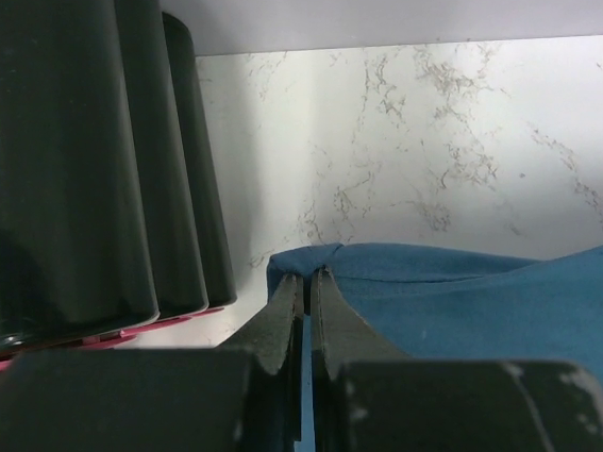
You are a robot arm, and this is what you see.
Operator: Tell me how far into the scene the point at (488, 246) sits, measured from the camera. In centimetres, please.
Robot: 28.3
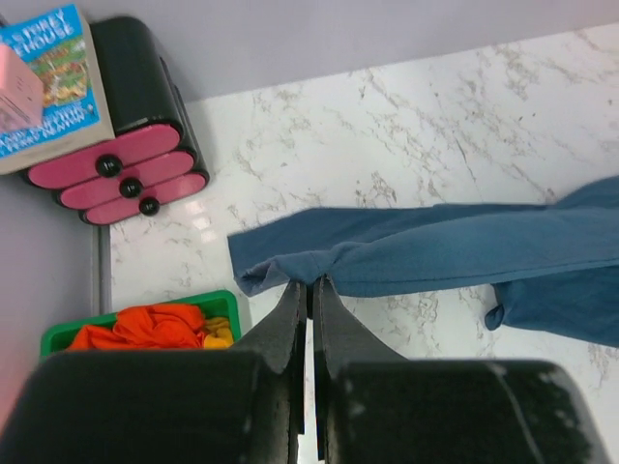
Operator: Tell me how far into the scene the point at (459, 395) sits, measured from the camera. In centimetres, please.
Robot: 3.1
